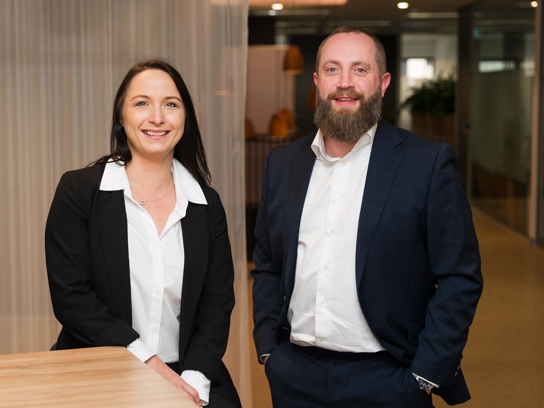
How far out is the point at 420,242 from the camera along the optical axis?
5.98 ft

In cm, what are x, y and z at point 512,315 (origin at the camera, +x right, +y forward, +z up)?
(194, 486, -90)

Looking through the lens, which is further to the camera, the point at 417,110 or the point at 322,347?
the point at 417,110

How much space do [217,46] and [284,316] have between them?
1.44m

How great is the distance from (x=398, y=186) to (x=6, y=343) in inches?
88.4

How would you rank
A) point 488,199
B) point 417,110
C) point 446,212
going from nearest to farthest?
point 446,212
point 488,199
point 417,110

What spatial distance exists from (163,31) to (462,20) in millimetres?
8769

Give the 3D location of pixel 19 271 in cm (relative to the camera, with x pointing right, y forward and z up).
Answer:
(-126, 298, -34)

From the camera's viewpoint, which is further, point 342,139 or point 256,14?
point 256,14

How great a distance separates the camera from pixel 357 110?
187 centimetres

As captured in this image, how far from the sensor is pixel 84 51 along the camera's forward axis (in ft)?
9.37

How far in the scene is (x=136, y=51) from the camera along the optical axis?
2.84 m

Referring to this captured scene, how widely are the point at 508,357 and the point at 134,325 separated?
2981 millimetres

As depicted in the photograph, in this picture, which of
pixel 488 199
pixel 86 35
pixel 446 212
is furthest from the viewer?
pixel 488 199

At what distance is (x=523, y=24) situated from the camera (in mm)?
7511

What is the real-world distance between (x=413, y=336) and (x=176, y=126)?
38.9 inches

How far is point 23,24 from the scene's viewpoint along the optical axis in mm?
2834

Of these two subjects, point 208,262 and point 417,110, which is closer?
point 208,262

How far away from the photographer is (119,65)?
2.87 meters

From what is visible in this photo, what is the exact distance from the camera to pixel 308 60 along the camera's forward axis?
48.0ft

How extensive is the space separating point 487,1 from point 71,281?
8.64 metres

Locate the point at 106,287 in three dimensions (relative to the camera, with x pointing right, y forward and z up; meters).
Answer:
(-0.51, 1.86, -0.26)

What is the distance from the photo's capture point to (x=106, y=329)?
178 centimetres
